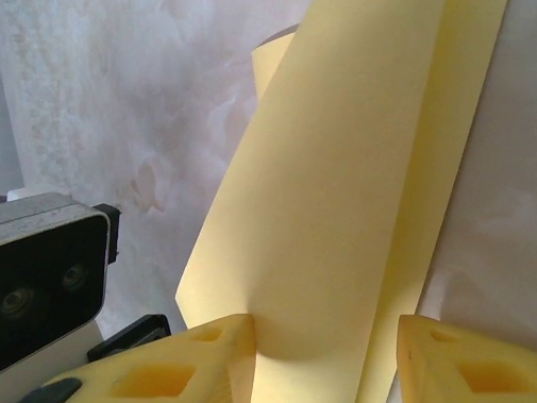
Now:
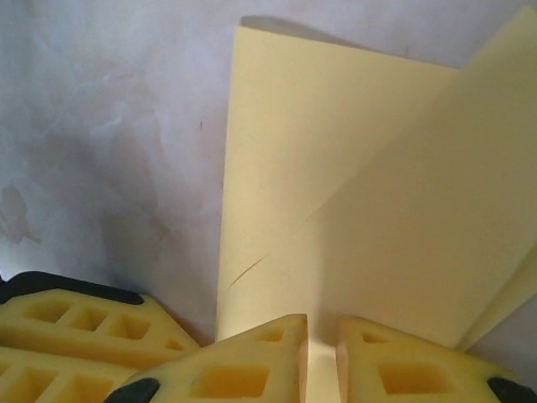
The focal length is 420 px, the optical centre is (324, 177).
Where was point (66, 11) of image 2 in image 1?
[200, 12]
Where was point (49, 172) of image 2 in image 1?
[175, 149]
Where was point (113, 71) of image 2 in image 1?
[231, 59]
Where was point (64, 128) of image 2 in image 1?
[190, 110]
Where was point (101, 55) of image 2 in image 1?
[223, 46]
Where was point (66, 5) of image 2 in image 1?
[200, 8]
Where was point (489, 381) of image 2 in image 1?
on the gripper
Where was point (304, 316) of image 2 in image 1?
moved
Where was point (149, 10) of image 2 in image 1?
[263, 5]
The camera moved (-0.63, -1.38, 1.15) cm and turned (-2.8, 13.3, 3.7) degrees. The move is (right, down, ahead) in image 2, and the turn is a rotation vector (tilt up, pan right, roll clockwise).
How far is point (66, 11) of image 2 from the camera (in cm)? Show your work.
Same point in image 1: (200, 12)
Lens distortion: small
With the camera's turn undone = (200, 12) rotated by (2.8, -13.3, -3.7) degrees = (67, -19)
Shift in y = -19 - 11 = -30 px
Pixels from centre = -19 - 177 = -196 px
Depth = (focal length * move down - pixels from centre * move ahead) / shift = (420 * (-1.38) - (-196) * 1.15) / (-30) = (-579.6 - (-225.4)) / (-30) = -354.2 / (-30) = 11.8 cm
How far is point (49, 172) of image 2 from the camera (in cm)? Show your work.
Same point in image 1: (175, 149)
Lens distortion: small
With the camera's turn undone = (175, 149) rotated by (2.8, -13.3, -3.7) degrees = (50, 138)
Shift in y = 138 - 172 = -34 px
Pixels from centre = 138 - 177 = -39 px
Depth = (focal length * move down - pixels from centre * move ahead) / shift = (420 * (-1.38) - (-39) * 1.15) / (-34) = (-579.6 - (-44.85)) / (-34) = -534.75 / (-34) = 15.7 cm
